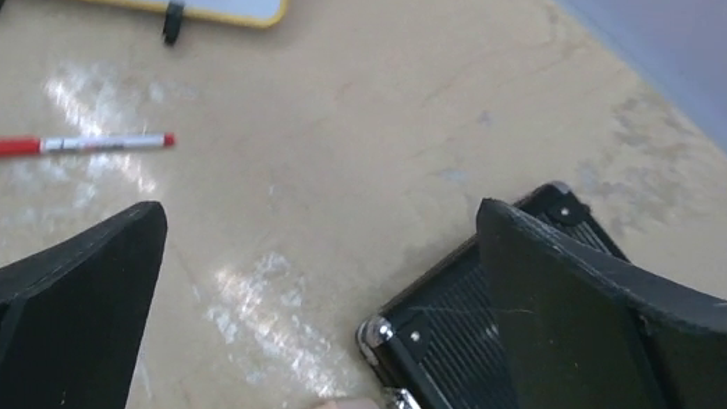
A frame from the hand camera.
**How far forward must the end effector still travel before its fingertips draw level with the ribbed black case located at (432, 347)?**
Roughly 1.9 inches

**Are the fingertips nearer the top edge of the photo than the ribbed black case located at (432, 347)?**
Yes

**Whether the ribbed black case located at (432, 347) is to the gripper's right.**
Yes

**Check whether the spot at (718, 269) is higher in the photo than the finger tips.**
No

